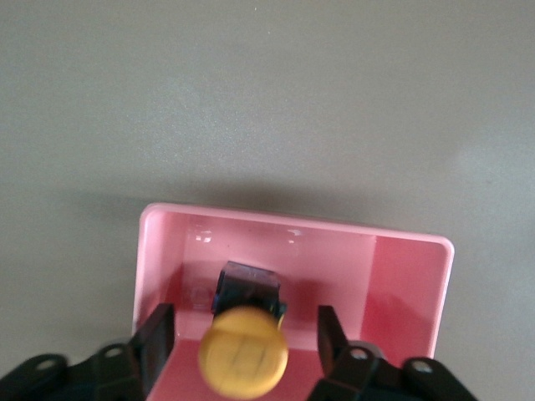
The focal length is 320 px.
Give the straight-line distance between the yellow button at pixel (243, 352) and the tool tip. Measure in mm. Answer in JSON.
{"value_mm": 29}
